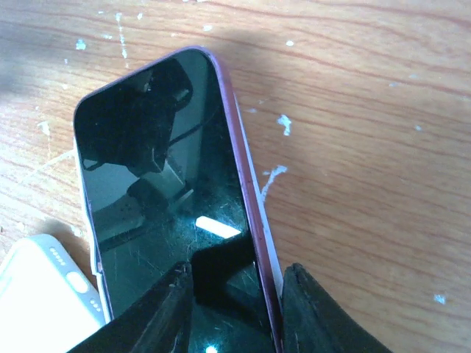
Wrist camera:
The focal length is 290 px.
Which way, and how far, should the hand shift sideways to be centered on the phone case near [270, 273]?
right by 0.010 metres
